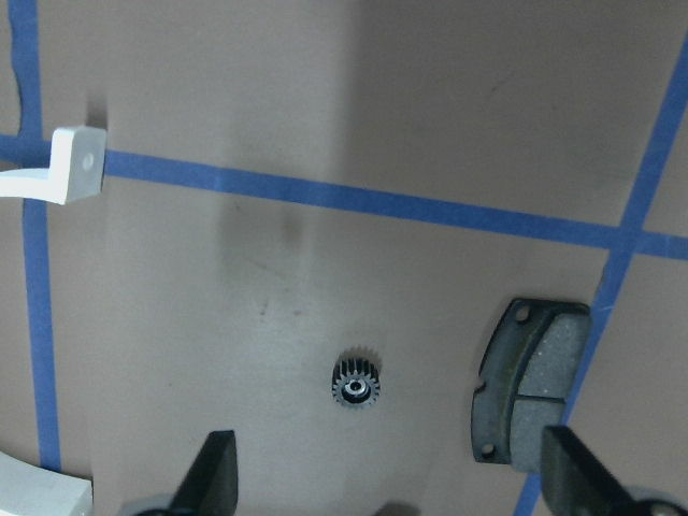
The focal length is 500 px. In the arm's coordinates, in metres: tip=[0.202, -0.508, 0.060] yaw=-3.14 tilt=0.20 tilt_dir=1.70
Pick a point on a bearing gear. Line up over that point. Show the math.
Bearing gear: pixel (355, 375)
Spot straight below the gripper: (371, 340)
Gap right in the picture ≈ -0.008 m
Gap up in the picture ≈ -0.012 m
Picture right, in the arm's axes = (cos(yaw), sin(yaw)) = (cos(-3.14), sin(-3.14)) = (-1.000, -0.002)
Picture up, in the arm's axes = (-sin(yaw), cos(yaw)) = (0.002, -1.000)
Move = gap right · picture right + gap up · picture up = -0.008 · (-1.000, -0.002) + (-0.012) · (0.002, -1.000) = (0.008, 0.012) m
Goal = tip + move = (0.202, -0.508) + (0.008, 0.012) = (0.210, -0.496) m
Length of the move = √(0.008² + 0.012²) = 0.014 m
Already lined up (within 0.02 m)? 0.014 < 0.02, so yes
